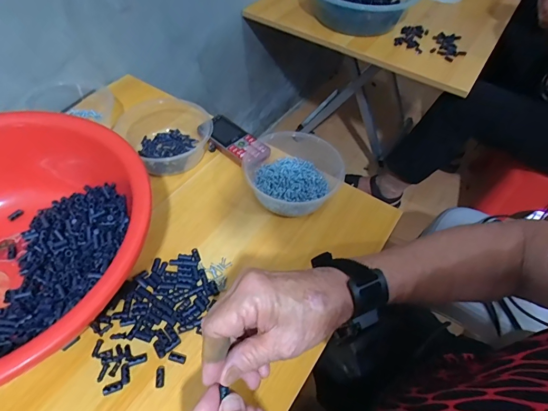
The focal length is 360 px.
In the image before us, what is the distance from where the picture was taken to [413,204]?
1.25m

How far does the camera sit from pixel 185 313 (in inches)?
16.73

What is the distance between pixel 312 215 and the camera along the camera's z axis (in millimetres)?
521

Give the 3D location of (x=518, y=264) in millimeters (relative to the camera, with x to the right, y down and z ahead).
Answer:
(224, 54, 330)

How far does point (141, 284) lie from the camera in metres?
0.44

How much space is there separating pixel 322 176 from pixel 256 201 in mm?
112

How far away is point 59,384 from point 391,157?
102.5 cm

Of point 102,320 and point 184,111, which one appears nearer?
point 102,320

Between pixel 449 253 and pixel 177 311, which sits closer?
pixel 449 253

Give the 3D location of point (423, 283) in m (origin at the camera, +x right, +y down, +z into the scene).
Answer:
(0.136, 0.071, 0.328)

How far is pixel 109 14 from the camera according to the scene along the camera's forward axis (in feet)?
2.13

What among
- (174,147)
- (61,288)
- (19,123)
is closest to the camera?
(61,288)

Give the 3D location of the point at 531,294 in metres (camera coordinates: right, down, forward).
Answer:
(0.254, 0.087, 0.355)

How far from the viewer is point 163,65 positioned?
2.669 feet

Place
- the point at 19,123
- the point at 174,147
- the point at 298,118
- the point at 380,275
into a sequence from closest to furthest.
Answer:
the point at 380,275, the point at 19,123, the point at 174,147, the point at 298,118

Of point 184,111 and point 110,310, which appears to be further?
point 184,111

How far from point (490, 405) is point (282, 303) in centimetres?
16.9

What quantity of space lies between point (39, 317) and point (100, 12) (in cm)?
52.6

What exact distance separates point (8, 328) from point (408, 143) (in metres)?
1.02

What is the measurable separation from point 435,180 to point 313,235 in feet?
2.98

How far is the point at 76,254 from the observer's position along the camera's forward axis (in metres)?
0.44

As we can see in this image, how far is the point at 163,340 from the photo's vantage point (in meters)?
0.40

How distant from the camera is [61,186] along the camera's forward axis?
501 mm
